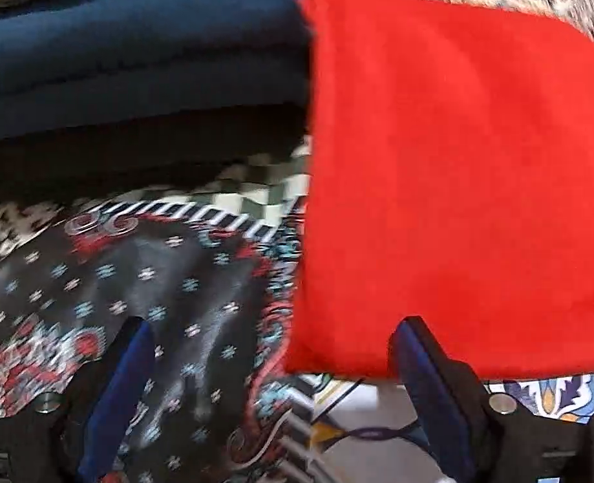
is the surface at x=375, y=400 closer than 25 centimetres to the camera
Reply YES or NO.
YES
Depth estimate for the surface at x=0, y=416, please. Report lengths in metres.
The depth is 0.133 metres.
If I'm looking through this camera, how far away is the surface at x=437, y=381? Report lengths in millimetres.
It's 83 millimetres away.
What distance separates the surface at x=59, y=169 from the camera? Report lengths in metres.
I'd say 0.184 metres.
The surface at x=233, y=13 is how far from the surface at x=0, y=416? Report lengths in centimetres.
Roughly 20.3 centimetres.
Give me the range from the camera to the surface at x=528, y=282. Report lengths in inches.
It's about 5.7 inches away.
